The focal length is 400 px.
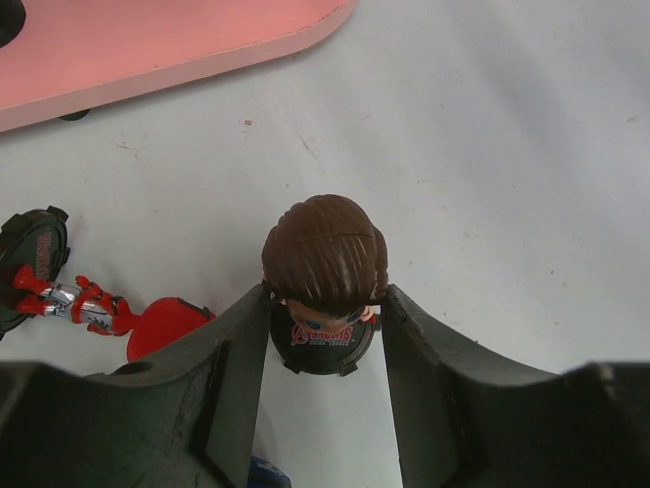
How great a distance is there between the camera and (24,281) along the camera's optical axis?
158mm

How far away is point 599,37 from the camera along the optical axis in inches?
11.91

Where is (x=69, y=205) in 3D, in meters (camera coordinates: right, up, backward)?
(-0.136, 0.022, -0.206)

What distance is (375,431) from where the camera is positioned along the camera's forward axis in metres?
0.194

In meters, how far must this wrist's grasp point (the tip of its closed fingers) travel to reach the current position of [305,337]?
0.046

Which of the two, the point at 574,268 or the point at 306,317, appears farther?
the point at 574,268

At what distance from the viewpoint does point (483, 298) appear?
22.3 centimetres

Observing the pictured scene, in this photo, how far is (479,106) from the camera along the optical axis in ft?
0.870

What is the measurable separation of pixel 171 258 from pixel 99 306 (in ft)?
0.156

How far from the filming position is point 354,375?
20.1 cm

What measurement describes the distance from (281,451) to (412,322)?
121mm

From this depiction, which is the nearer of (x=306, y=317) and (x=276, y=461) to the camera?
(x=306, y=317)

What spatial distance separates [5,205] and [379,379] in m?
0.211

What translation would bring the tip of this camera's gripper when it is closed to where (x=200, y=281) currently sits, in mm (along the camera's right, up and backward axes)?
(-64, 0, -55)

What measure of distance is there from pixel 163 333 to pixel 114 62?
14.5 centimetres

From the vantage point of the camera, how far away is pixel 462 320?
21.8 cm

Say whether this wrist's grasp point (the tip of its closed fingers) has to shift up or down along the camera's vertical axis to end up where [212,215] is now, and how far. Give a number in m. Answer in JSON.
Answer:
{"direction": "up", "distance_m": 0.035}

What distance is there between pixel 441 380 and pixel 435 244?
16.7 cm

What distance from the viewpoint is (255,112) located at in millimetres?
239

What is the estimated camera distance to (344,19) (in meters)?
0.249

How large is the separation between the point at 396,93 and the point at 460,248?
110 millimetres

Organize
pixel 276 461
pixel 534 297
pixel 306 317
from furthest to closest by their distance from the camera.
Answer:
pixel 534 297, pixel 276 461, pixel 306 317

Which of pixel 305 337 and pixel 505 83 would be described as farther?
pixel 505 83

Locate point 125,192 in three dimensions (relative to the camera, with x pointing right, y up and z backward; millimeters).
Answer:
(-110, 29, -213)

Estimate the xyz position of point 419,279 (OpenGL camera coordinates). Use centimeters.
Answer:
(5.1, -1.8, -22.2)

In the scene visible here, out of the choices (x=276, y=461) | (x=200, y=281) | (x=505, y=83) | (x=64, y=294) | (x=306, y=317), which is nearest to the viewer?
(x=306, y=317)

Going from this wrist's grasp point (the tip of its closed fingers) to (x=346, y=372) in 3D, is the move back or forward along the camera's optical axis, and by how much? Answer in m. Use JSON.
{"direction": "forward", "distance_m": 0.048}
